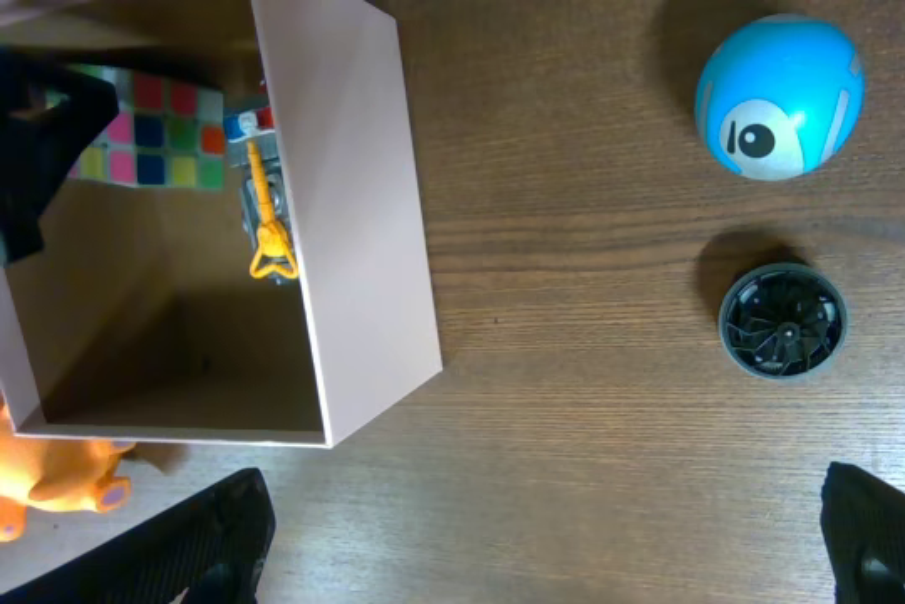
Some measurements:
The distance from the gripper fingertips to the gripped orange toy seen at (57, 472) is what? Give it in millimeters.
394 millimeters

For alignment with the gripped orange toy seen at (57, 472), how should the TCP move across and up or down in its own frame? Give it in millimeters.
left: 300 millimeters and down: 169 millimeters

